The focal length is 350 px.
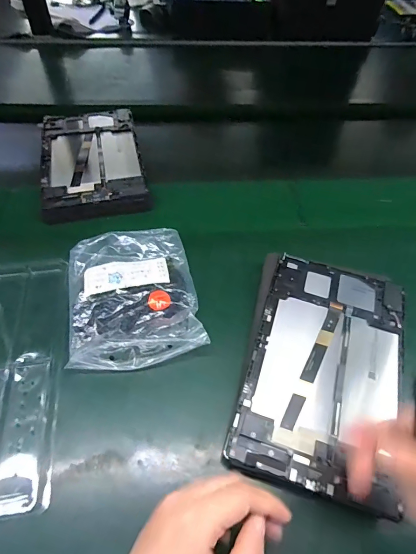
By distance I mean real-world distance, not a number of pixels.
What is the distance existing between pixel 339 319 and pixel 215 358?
142 millimetres

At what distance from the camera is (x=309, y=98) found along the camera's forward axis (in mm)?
1016

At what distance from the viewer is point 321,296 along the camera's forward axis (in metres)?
0.398

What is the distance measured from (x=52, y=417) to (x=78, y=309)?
114mm

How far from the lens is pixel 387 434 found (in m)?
0.228

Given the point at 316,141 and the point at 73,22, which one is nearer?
the point at 73,22

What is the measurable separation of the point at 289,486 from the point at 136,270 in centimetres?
26.8

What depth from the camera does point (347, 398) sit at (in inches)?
12.95

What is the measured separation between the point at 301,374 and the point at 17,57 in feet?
5.112

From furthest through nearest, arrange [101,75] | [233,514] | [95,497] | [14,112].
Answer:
[101,75], [14,112], [95,497], [233,514]

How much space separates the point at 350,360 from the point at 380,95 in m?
0.988

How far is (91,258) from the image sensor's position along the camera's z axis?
0.426 m

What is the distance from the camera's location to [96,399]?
1.141ft

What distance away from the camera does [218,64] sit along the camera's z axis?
1024mm

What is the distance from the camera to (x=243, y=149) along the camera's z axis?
3.848 ft

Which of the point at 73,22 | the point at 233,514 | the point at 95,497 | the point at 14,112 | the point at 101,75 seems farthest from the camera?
the point at 101,75

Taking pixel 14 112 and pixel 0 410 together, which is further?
pixel 14 112

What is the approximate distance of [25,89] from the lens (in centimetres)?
138.6

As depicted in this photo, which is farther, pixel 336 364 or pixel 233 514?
pixel 336 364

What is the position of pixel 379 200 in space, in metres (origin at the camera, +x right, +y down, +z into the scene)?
(0.279, -0.124, 0.568)

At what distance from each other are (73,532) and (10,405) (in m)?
0.131

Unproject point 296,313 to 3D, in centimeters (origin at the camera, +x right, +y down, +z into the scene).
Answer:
(9.8, 4.0, 38.6)

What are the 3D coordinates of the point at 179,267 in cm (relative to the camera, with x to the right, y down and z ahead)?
(-3.5, -1.1, 42.7)
